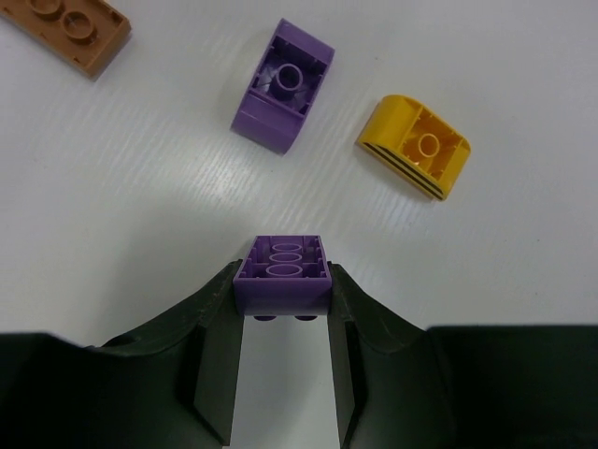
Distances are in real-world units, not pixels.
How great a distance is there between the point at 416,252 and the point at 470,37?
13.9 cm

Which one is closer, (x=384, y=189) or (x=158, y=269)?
(x=158, y=269)

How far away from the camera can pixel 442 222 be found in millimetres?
226

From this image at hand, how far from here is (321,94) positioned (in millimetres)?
204

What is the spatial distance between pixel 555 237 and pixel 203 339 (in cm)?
25.9

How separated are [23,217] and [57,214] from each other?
14mm

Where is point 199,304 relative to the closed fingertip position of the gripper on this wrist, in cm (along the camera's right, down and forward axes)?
(-2.1, 0.3, -5.1)

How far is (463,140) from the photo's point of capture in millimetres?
204

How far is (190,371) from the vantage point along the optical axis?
0.073m

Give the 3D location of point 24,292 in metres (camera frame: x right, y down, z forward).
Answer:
(-0.129, 0.031, 0.169)

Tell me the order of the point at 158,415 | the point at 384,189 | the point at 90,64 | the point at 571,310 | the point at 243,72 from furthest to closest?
the point at 571,310
the point at 384,189
the point at 243,72
the point at 90,64
the point at 158,415

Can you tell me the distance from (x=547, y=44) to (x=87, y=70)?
280 millimetres

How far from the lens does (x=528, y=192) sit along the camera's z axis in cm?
24.3

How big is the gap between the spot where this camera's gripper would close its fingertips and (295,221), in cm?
5.6

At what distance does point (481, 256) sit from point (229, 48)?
19.5 cm

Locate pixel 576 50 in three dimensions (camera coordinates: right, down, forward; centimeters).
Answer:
(18.9, -12.0, 25.1)

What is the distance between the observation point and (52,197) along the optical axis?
0.560 feet

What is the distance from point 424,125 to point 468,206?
0.064 metres

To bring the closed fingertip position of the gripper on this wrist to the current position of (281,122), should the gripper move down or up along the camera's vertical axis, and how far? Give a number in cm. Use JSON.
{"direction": "up", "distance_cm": 6.9}

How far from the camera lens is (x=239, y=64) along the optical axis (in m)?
0.192

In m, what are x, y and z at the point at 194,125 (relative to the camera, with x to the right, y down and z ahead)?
(-0.055, -0.051, 0.187)

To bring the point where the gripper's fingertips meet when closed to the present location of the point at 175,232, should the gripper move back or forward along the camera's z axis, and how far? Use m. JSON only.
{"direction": "forward", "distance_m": 0.036}

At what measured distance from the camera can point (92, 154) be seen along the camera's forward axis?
0.573 ft

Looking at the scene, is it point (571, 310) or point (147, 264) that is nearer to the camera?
point (147, 264)

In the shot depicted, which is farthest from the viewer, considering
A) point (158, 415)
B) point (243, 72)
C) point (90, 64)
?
point (243, 72)

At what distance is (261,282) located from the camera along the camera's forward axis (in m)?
0.118
